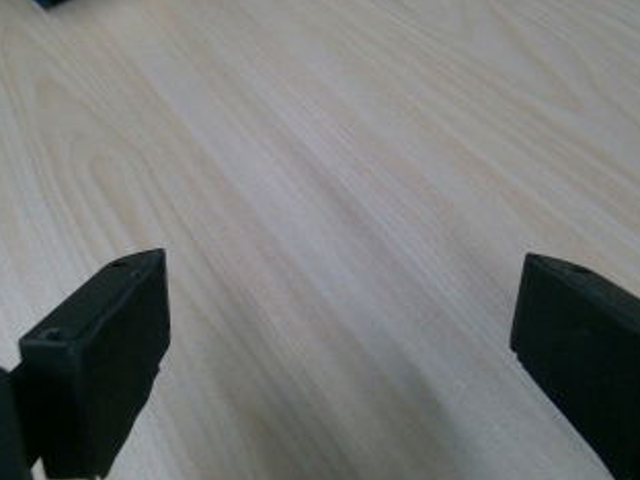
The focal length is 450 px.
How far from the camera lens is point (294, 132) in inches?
6.81

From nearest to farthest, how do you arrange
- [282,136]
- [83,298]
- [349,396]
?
[83,298] → [349,396] → [282,136]

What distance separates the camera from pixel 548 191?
0.16 m

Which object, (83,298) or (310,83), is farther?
(310,83)

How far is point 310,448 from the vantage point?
0.12 metres

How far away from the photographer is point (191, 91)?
0.18 meters

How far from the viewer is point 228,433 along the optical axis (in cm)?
12.4

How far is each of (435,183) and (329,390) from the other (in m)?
0.08

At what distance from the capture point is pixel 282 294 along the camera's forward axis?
0.14 metres

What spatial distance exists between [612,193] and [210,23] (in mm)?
179

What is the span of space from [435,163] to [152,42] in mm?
134

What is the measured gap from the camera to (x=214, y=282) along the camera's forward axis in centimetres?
14.4

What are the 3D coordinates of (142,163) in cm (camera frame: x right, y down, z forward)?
(-6.7, -2.9, 16.4)

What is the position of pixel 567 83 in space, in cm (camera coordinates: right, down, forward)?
(10.2, -6.5, 18.9)

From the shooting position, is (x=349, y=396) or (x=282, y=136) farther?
(x=282, y=136)

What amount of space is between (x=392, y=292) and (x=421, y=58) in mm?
108

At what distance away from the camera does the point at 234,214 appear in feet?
0.51

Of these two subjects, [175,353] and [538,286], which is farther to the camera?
[175,353]

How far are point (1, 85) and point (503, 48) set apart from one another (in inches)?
8.50

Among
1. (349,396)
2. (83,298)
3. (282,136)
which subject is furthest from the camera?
(282,136)

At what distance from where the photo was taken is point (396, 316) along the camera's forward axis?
14.1cm

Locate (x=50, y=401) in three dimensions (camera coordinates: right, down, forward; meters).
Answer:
(-0.039, 0.023, 0.061)

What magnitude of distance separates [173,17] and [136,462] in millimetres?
184
